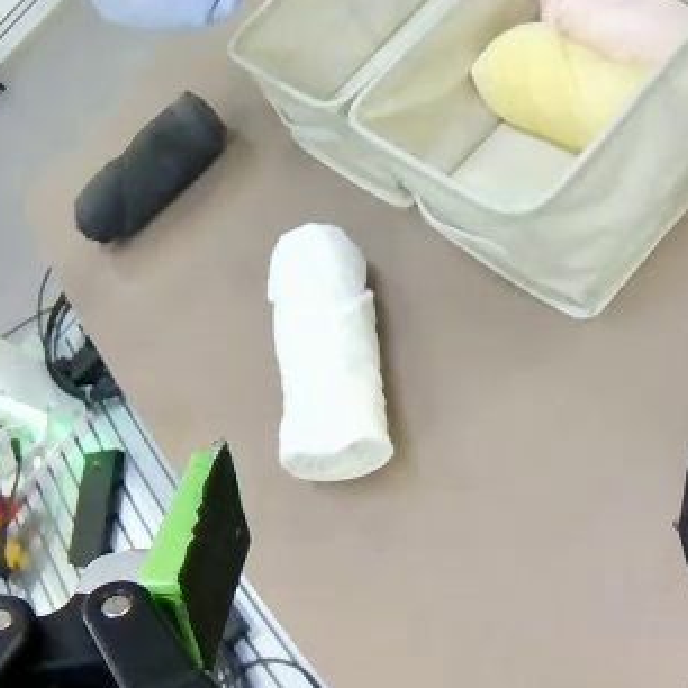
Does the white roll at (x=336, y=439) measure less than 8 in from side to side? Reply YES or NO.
YES.
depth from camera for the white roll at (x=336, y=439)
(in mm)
561 mm from the camera.
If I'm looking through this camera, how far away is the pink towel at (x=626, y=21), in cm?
65.9 cm or so.
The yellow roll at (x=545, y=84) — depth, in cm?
67.2 cm from the camera.
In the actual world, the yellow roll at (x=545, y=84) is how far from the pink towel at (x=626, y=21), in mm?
Approximately 88 mm.
